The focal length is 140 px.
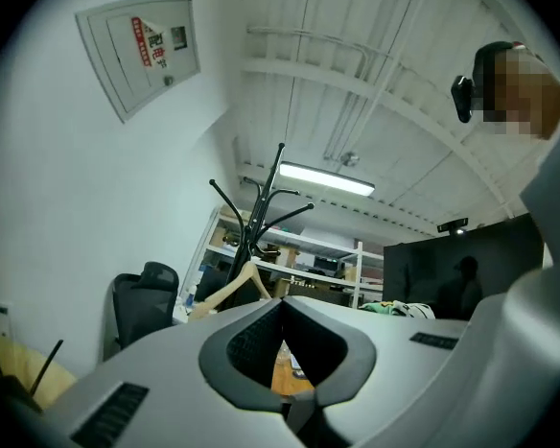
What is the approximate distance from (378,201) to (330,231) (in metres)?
1.134

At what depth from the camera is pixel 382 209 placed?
8.142ft

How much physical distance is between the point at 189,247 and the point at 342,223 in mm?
2589

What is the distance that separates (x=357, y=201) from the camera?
8.269 feet

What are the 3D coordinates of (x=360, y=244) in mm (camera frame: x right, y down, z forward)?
(1129, 289, 1867)

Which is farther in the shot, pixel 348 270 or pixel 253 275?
pixel 348 270

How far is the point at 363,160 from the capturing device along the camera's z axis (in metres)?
1.691

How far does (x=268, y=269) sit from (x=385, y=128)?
2252 millimetres

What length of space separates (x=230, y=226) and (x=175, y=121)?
5.351 ft

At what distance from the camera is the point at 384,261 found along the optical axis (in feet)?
3.353

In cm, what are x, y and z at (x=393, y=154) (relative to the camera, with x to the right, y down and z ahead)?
(145.1, -88.9, 144.4)

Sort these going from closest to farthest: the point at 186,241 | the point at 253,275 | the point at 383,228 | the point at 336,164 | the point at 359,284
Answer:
the point at 253,275 → the point at 186,241 → the point at 359,284 → the point at 336,164 → the point at 383,228

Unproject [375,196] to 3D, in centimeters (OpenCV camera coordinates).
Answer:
(168.0, -49.1, 223.3)

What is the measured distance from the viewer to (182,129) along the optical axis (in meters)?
0.679

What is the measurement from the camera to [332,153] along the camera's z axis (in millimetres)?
1752

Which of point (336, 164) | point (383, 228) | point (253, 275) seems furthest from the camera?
point (383, 228)

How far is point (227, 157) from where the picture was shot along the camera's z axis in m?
1.812

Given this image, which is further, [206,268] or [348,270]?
[348,270]

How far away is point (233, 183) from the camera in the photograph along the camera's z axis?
232.0 cm

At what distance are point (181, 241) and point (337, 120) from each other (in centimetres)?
206.6

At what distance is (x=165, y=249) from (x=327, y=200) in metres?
2.656

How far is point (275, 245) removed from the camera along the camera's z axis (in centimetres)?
227.1
